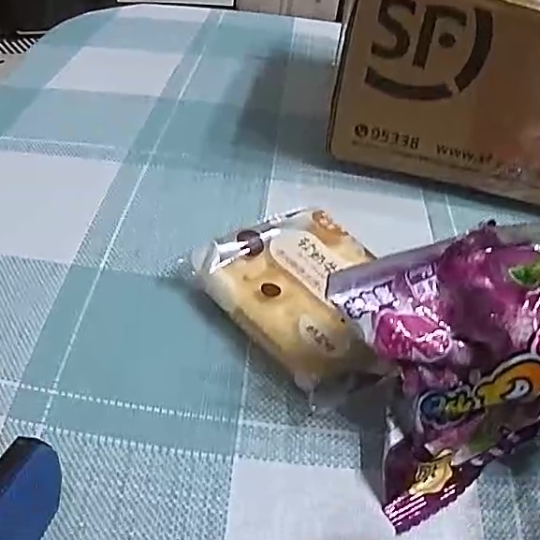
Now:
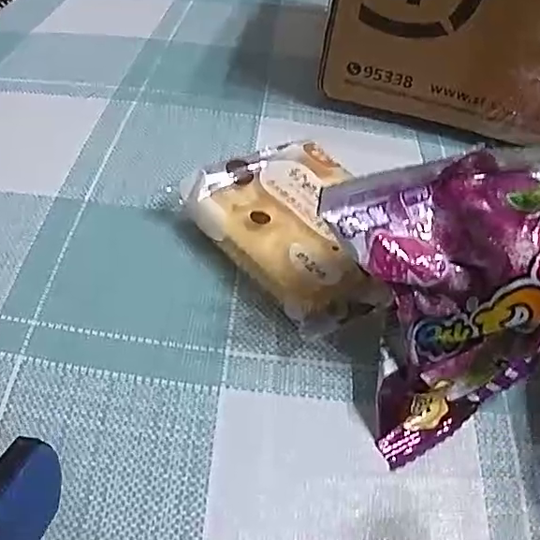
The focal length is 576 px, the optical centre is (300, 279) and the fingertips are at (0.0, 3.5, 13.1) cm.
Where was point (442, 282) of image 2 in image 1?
[445, 357]
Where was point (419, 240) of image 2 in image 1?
[423, 317]
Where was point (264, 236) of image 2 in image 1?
[274, 307]
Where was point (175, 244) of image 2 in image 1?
[188, 314]
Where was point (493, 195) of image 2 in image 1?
[496, 270]
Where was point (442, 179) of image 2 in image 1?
[446, 256]
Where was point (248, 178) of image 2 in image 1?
[258, 248]
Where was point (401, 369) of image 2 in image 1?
[406, 438]
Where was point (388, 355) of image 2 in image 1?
[394, 425]
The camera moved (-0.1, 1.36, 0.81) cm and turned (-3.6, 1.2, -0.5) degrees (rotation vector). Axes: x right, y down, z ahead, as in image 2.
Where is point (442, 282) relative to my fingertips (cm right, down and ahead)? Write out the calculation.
Same point in image 1: (445, 357)
Lens distortion: too large to triangulate
Depth ≈ 17.7 cm
Right of the camera = (x - centre x) · depth / focal length = (442 - 300) · 17.7 / 576 = 4.4 cm
Down from the camera = (y - centre y) · depth / focal length = (282 - 279) · 17.7 / 576 = 0.1 cm
From the fingertips = (right, down, depth) - fingertips = (4.4, 0.1, 17.7) - (0.0, 3.5, 13.1) = (4.4, -3.4, 4.6) cm
Would closing now pinch that exact spot? no
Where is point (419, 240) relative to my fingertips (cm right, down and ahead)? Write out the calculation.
Same point in image 1: (423, 317)
Lens distortion: small
Without the rotation = (423, 317) rotated by (3.6, -1.2, 0.5) degrees = (410, 282)
Shift in y = 282 - 240 = 42 px
Pixels from centre = 282 - 279 = 3 px
Depth = (focal length · move down - pixels from centre · move ahead) / shift = (576 · 1.36 - 3 · 0.81) / 42 = (783.36 - 2.43) / 42 = 780.93 / 42 = 18.6 cm
Right of the camera = (x - centre x) · depth / focal length = (419 - 300) · 18.6 / 576 = 3.8 cm
Down from the camera = (y - centre y) · depth / focal length = (240 - 279) · 18.6 / 576 = -1.3 cm
From the fingertips = (right, down, depth) - fingertips = (3.8, -1.3, 18.6) - (0.0, 3.5, 13.1) = (3.8, -4.8, 5.5) cm
Would closing now pinch that exact spot? no
